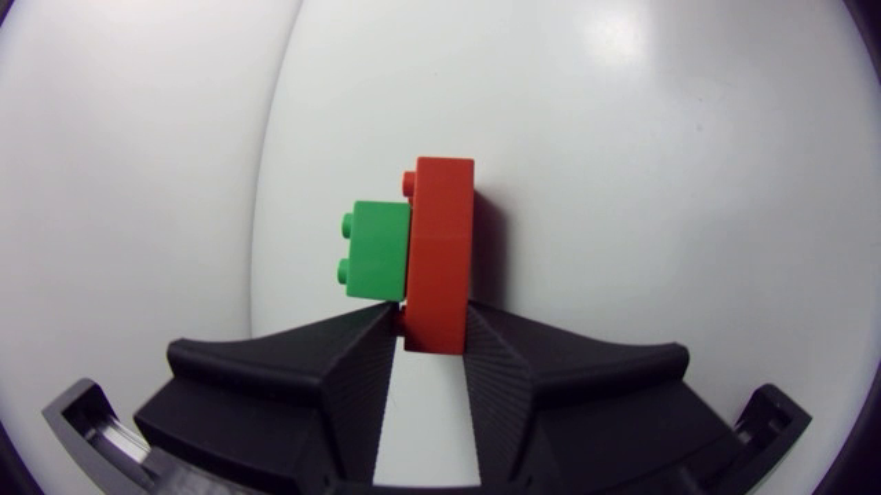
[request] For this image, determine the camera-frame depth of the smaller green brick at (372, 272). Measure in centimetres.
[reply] 11.3
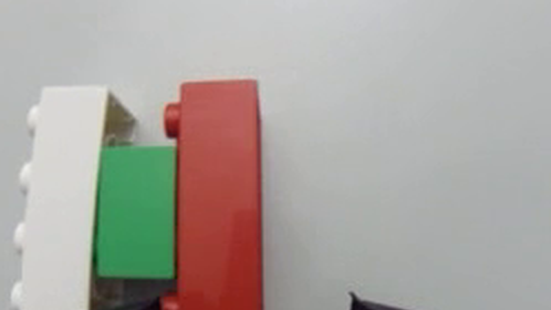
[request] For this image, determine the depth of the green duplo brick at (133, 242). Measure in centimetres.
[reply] 11.5
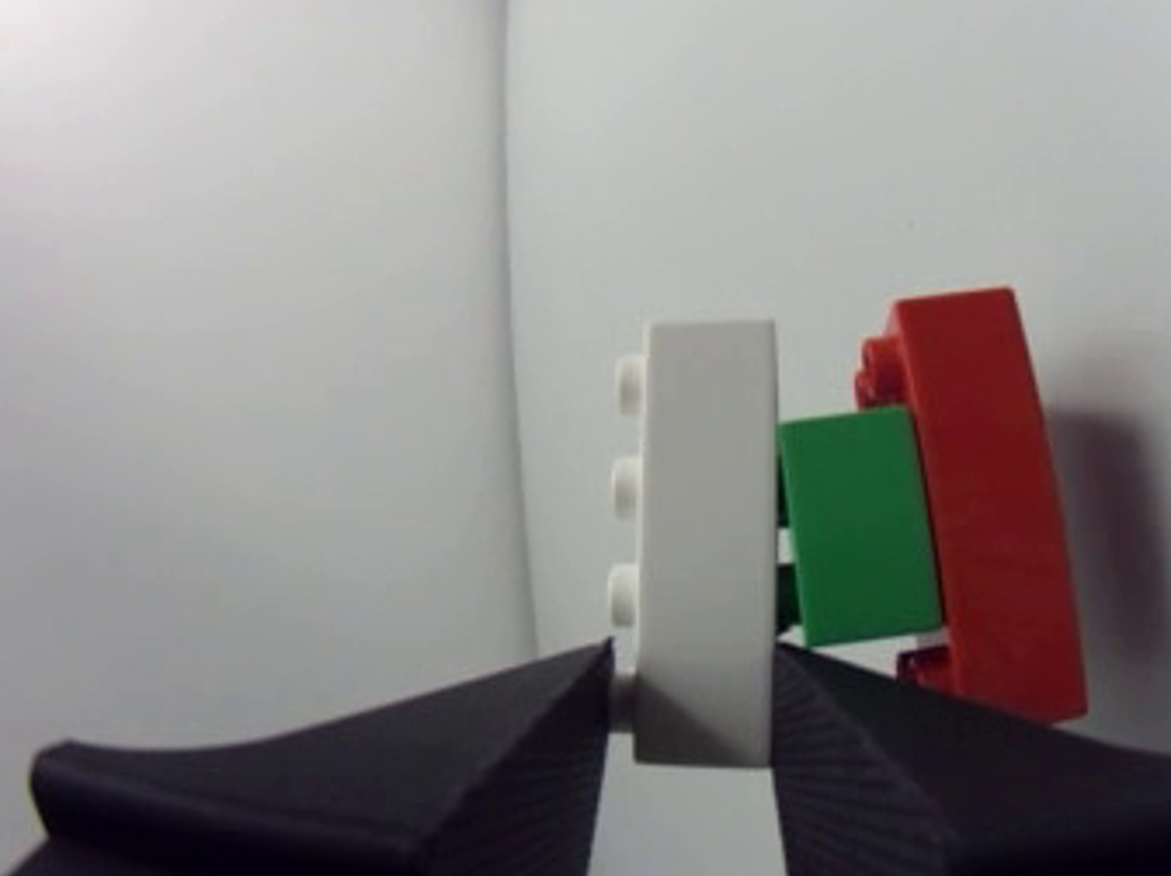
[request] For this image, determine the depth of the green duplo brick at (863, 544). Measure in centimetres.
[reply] 11.7
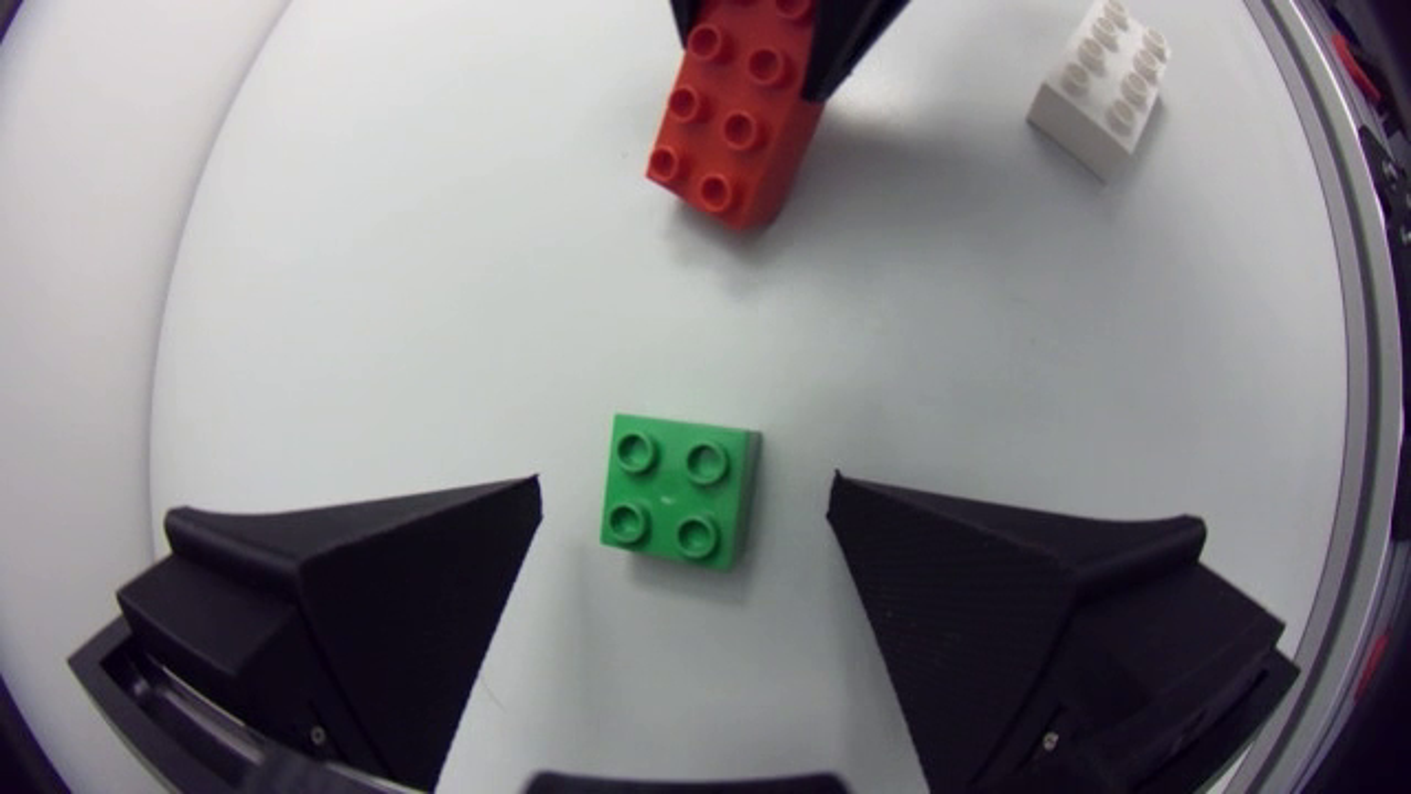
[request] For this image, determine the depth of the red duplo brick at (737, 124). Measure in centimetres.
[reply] 10.4
